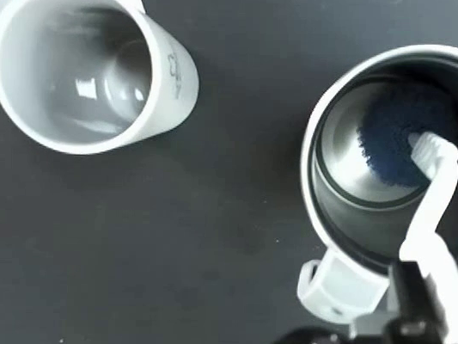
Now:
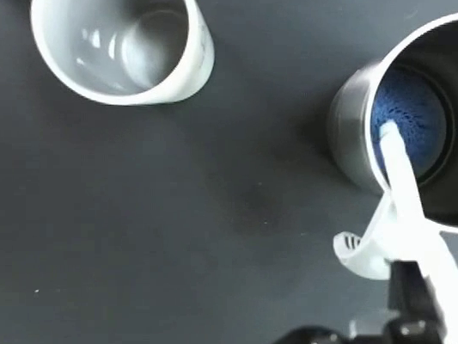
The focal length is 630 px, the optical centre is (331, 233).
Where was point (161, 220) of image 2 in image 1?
[171, 253]
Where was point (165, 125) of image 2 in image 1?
[159, 156]
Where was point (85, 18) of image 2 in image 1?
[49, 67]
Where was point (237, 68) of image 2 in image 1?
[226, 86]
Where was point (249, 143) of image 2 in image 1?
[247, 162]
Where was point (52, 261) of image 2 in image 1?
[71, 309]
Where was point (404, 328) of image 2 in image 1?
on the gripper
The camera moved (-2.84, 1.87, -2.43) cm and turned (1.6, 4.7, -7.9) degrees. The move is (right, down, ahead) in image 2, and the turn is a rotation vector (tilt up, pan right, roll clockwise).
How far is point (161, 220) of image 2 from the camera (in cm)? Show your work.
In image 1: (171, 253)
Lens distortion: small
Corrected for the turn = (171, 253) rotated by (-1.6, -4.7, 7.9) degrees = (112, 245)
Parallax in x = 112 − 161 = -49 px
Pixels from centre = 112 − 331 = -219 px
Depth = (focal length × move right − pixels from centre × move ahead) / parallax = (630 × (-2.84) − (-219) × (-2.43)) / (-49) = (-1789.2 − 532.17) / (-49) = -2321.37 / (-49) = 47.4 cm
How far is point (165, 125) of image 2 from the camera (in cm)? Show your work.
In image 1: (159, 156)
Lens distortion: small
Corrected for the turn = (159, 156) rotated by (-1.6, -4.7, 7.9) degrees = (114, 145)
Parallax in x = 114 − 165 = -51 px
Pixels from centre = 114 − 331 = -217 px
Depth = (focal length × move right − pixels from centre × move ahead) / parallax = (630 × (-2.84) − (-217) × (-2.43)) / (-51) = (-1789.2 − 527.31) / (-51) = -2316.51 / (-51) = 45.4 cm
